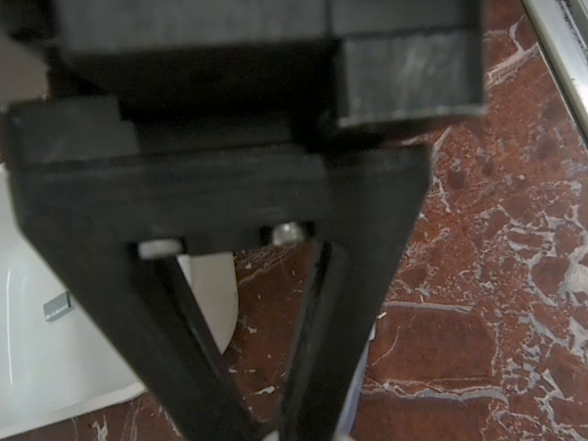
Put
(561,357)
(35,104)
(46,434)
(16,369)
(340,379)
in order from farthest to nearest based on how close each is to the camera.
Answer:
(16,369) > (46,434) > (561,357) > (340,379) > (35,104)

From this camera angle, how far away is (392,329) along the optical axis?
23.4 centimetres

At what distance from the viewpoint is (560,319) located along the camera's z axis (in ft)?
0.655

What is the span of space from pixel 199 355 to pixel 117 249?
27mm

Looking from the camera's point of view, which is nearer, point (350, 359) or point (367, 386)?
point (350, 359)

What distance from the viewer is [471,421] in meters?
0.205

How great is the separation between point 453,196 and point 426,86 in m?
0.191

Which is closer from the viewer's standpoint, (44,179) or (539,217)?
(44,179)

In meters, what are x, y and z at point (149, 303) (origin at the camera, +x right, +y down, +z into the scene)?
(-0.024, 0.014, 0.077)

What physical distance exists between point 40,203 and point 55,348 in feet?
1.081

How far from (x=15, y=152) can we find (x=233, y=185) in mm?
30

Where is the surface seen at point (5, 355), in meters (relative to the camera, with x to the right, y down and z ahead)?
(-0.228, 0.101, 0.359)

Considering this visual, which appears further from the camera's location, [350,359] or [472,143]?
[472,143]

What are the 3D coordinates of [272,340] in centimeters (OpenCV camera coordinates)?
(-1.3, 6.8, 26.6)

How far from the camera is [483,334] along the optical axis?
212mm

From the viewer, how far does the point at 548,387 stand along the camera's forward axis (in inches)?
7.66

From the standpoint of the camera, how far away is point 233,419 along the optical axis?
3.59 inches

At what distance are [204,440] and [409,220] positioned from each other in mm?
57

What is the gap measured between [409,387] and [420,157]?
0.587 feet

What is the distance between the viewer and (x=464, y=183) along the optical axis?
23.6cm

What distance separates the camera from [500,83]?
240 millimetres

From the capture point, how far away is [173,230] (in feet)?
0.234

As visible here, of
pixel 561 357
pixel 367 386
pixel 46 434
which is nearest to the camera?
pixel 561 357
